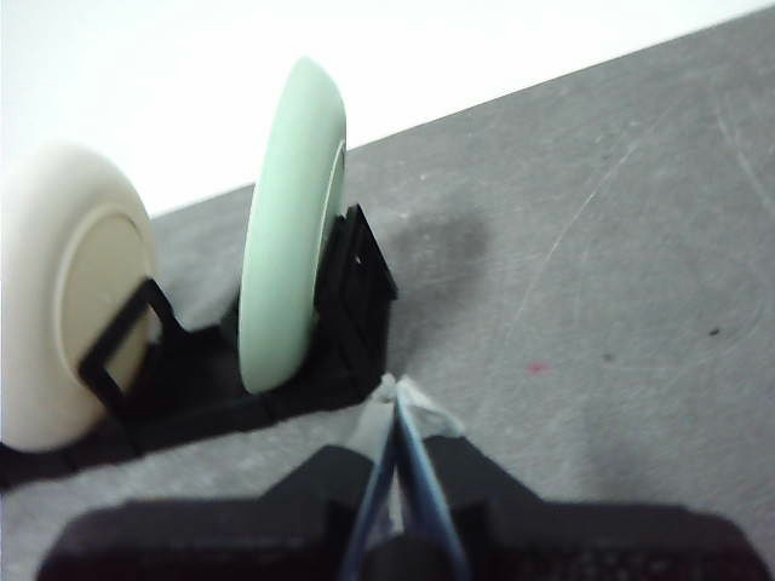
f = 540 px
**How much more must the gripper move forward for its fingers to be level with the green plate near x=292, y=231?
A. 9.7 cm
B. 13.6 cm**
B

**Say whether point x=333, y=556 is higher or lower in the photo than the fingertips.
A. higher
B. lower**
B

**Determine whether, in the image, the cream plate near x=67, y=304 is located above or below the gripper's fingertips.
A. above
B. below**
A

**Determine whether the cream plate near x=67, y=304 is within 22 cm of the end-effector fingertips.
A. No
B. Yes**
A

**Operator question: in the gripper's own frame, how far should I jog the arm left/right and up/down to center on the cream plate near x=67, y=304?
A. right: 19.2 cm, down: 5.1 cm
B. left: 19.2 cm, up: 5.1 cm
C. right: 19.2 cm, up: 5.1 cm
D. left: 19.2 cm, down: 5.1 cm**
D

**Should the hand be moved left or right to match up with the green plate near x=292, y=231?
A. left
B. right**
A

